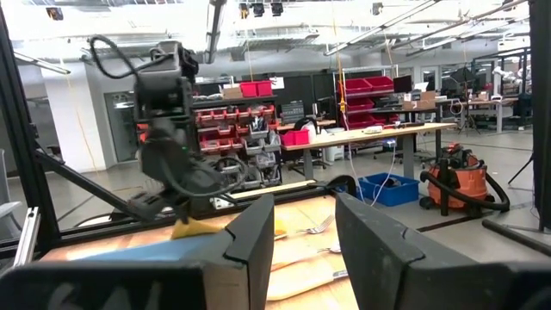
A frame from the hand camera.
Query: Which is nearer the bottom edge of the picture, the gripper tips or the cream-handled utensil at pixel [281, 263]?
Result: The cream-handled utensil at pixel [281, 263] is nearer the bottom of the picture than the gripper tips.
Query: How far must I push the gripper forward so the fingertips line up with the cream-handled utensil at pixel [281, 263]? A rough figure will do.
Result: 30 cm in the pointing direction.
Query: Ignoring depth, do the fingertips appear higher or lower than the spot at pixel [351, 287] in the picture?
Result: The fingertips are higher in the picture.
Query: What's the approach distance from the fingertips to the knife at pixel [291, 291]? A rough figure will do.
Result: The knife at pixel [291, 291] is 22 cm ahead.
